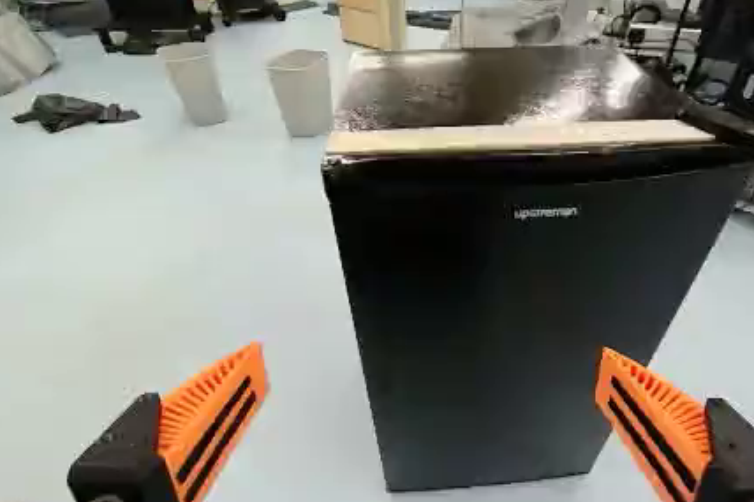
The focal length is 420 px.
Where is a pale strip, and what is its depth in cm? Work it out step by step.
Pixel: (517, 138)
Edge pixels: (326, 144), (701, 130)
Apparent size = √((701 − 326)² + (144 − 130)²) = 375 px
True size ≈ 43.0 cm
Distance = focal length × true size / apparent size = 420 × 43.0 / 375 = 48.2 cm
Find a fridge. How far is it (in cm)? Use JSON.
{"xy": [510, 324], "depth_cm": 59.8}
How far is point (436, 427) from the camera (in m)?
0.771
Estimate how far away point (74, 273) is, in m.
1.493
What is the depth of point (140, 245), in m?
1.617
